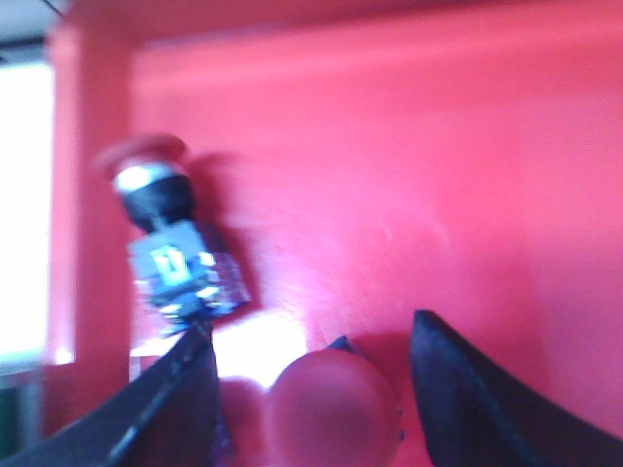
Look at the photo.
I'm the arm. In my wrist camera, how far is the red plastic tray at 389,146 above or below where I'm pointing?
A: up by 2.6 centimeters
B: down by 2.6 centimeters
A
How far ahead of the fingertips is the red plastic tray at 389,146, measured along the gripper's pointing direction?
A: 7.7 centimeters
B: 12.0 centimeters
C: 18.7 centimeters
B
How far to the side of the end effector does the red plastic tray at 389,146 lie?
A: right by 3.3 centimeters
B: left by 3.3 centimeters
A
